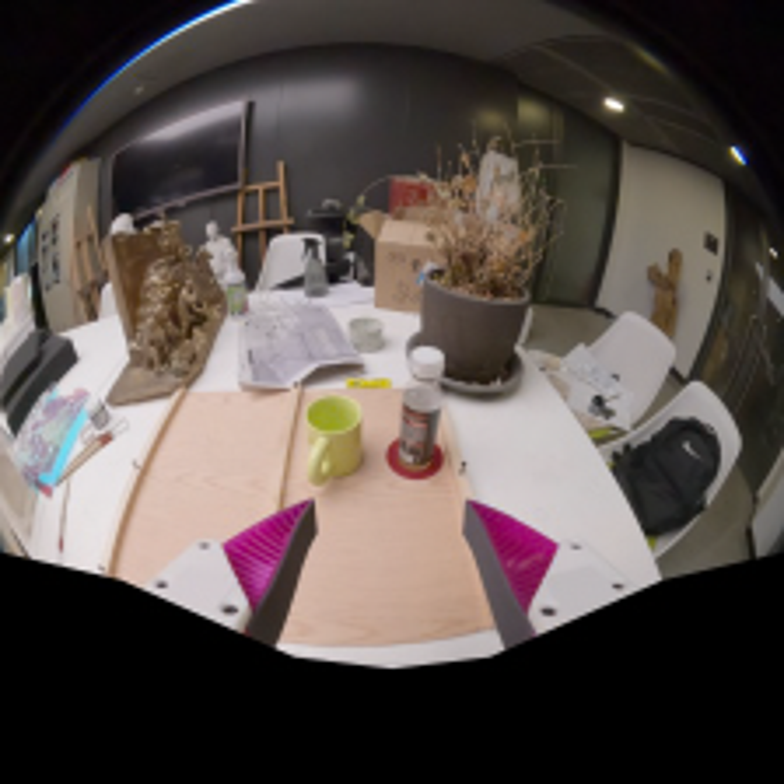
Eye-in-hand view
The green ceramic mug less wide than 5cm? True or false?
False
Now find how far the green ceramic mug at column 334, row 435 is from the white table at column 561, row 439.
About 42.8cm apart.
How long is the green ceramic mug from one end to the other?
11.8cm, roughly.
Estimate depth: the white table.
Maybe 52.6cm.
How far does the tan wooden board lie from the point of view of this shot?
41.2cm or so.
